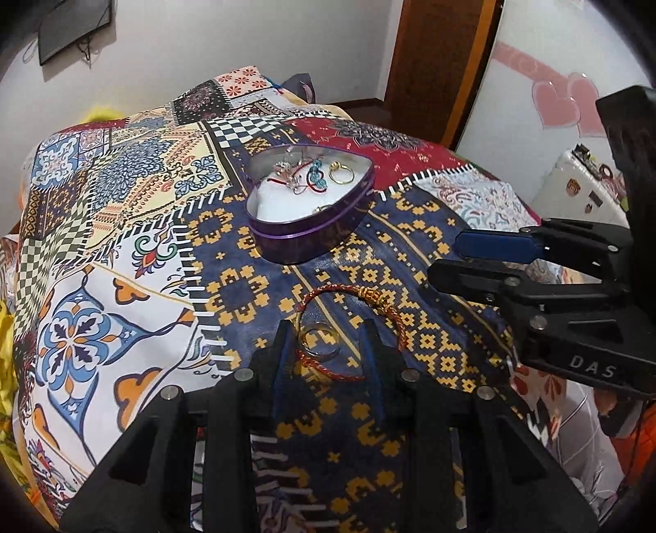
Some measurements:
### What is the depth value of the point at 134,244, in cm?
16.6cm.

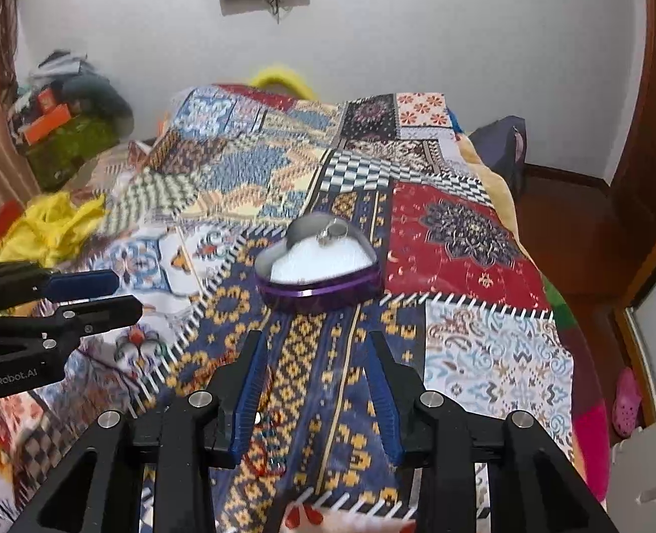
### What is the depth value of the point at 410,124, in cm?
66.1cm.

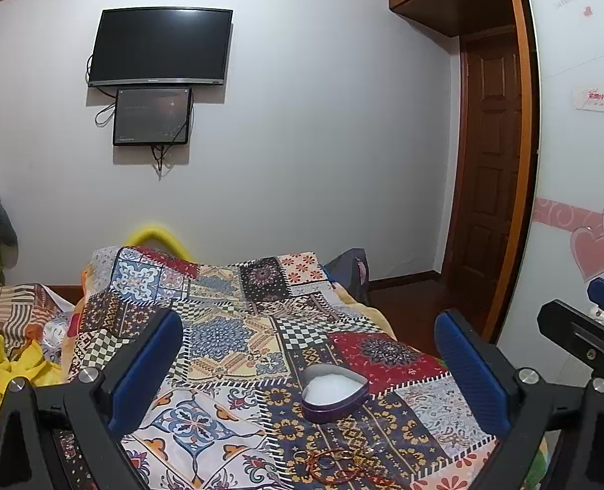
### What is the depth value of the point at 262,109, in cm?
148.9cm.

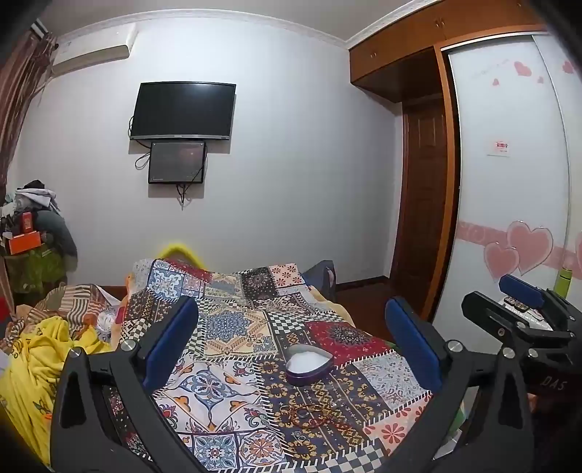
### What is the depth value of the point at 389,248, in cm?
226.8cm.

